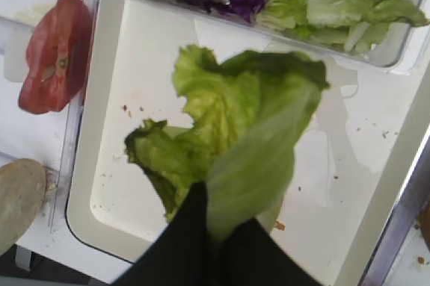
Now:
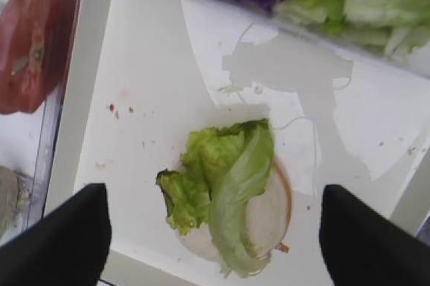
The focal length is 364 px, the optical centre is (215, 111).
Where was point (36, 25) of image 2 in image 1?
[61, 40]
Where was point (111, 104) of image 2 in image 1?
[124, 105]
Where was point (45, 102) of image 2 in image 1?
[69, 105]
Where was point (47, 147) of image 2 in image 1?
[71, 144]
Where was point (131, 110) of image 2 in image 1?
[141, 109]
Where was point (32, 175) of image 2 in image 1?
[58, 168]
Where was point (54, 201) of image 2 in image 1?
[77, 191]
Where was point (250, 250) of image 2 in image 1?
hidden
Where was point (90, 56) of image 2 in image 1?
[105, 65]
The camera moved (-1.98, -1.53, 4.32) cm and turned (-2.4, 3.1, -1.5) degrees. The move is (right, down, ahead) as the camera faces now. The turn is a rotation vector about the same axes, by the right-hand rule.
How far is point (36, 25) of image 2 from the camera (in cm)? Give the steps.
Match in image 1: (61, 40)
Lens distortion: small
Without the rotation = (61, 40) rotated by (2.4, -3.1, 1.5) degrees = (38, 18)
Parallax in y = 18 - 25 = -7 px, too small to triangulate
Depth ≈ 21.3 cm
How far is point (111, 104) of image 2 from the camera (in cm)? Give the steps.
Match in image 1: (124, 105)
Lens distortion: small
Without the rotation = (124, 105) rotated by (2.4, -3.1, 1.5) degrees = (103, 87)
Parallax in y = 87 - 104 = -17 px
Pixels from centre = 87 - 111 = -24 px
Depth = (focal length · move down - pixels from centre · move ahead) / parallax = (364 · (-1.53) - (-24) · 4.32) / (-17) = (-556.92 - (-103.68)) / (-17) = -453.24 / (-17) = 26.7 cm
